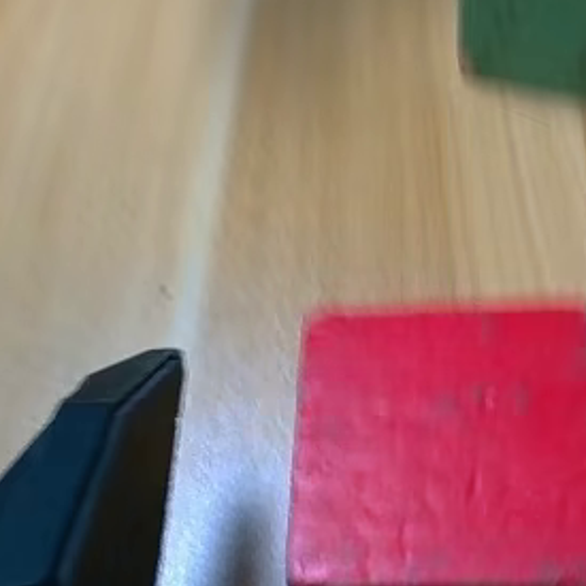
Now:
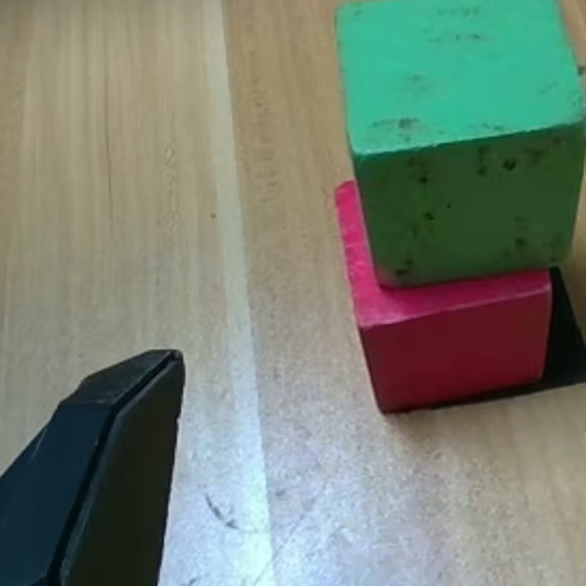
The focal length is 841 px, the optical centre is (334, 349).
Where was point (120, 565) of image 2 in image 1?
on the gripper
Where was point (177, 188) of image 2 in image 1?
[126, 243]
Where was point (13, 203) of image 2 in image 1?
out of view
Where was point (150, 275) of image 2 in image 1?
[54, 363]
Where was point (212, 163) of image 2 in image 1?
[181, 215]
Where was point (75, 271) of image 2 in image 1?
out of view
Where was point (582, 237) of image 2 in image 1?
out of view
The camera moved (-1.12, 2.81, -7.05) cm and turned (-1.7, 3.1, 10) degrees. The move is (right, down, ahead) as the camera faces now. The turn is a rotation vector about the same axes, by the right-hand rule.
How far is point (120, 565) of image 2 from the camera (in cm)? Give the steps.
Match in image 1: it moves with the camera, so can't triangulate
Depth by eye ~ 9.8 cm
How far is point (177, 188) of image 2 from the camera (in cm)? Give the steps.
Match in image 1: (126, 243)
Lens distortion: small
Without the rotation = (126, 243) rotated by (1.7, -3.1, -10) degrees = (59, 258)
Shift in x = 59 - 177 = -118 px
Pixels from centre = 59 - 334 = -275 px
Depth = (focal length * move right - pixels from centre * move ahead) / shift = (841 * (-1.12) - (-275) * (-7.05)) / (-118) = (-941.92 - 1938.75) / (-118) = -2880.67 / (-118) = 24.4 cm
